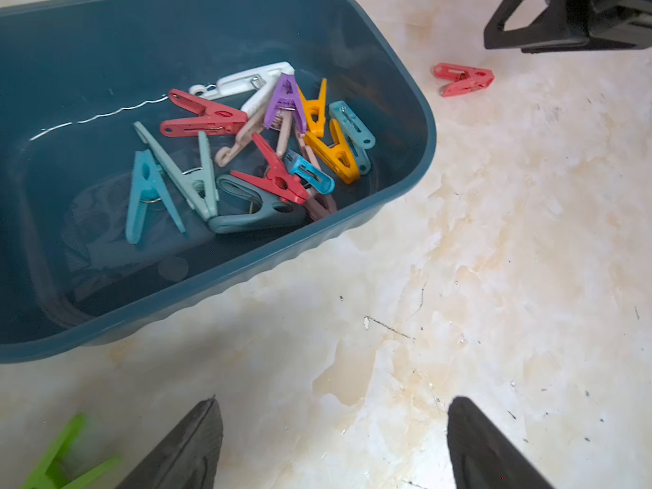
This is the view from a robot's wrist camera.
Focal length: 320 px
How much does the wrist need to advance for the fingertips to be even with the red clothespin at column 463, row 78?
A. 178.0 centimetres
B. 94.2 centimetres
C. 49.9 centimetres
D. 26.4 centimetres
D
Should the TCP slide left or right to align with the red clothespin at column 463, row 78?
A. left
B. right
B
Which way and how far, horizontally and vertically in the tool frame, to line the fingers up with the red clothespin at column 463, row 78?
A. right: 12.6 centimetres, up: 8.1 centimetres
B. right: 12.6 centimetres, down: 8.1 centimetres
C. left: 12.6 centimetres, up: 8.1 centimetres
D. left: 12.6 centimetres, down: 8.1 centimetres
A
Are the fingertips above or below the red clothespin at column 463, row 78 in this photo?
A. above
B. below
B
